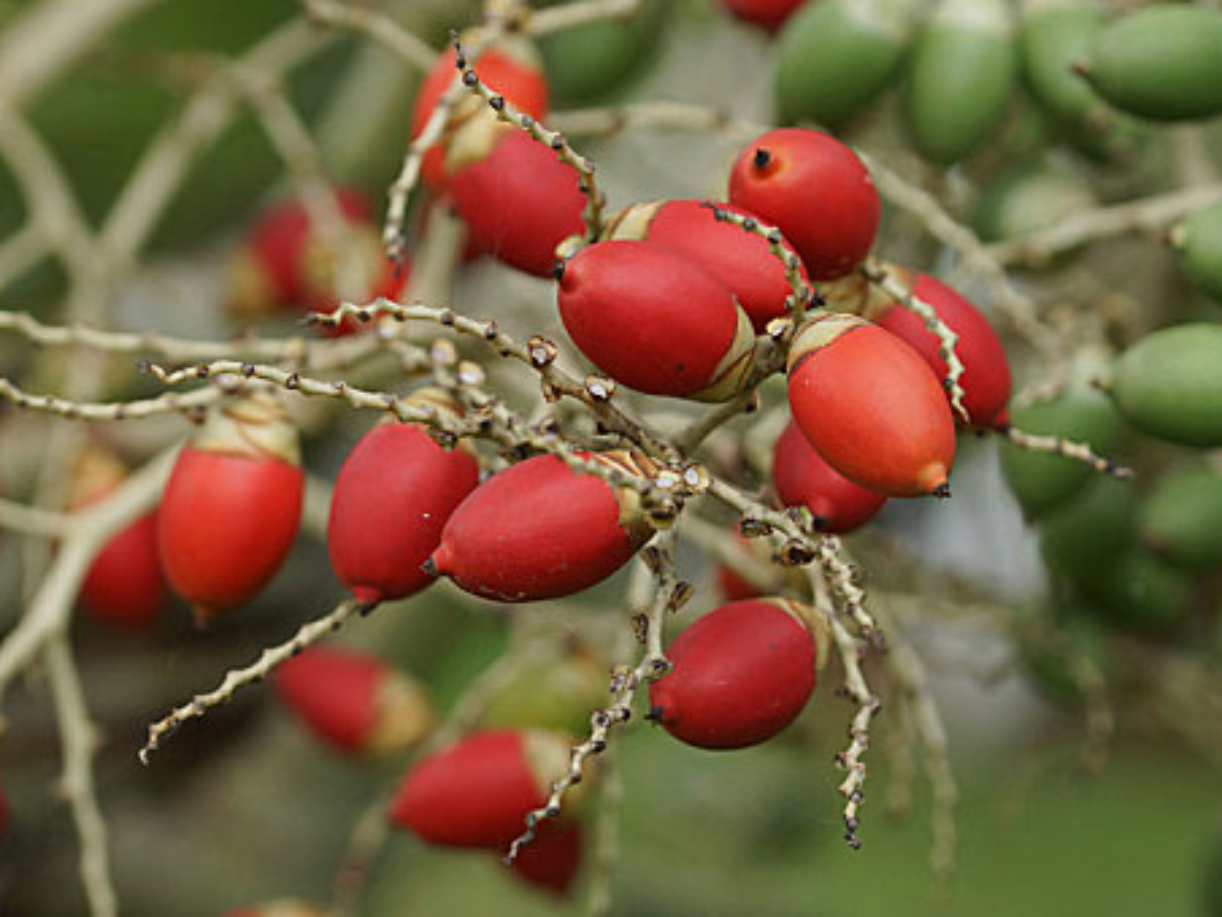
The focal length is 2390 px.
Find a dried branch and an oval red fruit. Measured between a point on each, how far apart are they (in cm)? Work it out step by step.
Dried branch: at (247, 674), depth ≈ 30.9 cm
Oval red fruit: at (539, 531), depth ≈ 29.0 cm
Offset across the image ≈ 4.4 cm
Depth offset = 30.9 - 29.0 = 1.9 cm
Distance = √(offset across the image² + depth offset²) = √(4.4² + 1.9²) = 4.8 cm
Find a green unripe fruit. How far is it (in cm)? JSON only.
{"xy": [1212, 385], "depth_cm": 33.8}
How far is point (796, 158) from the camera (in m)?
0.318
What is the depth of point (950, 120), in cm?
40.0
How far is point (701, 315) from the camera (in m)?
0.296
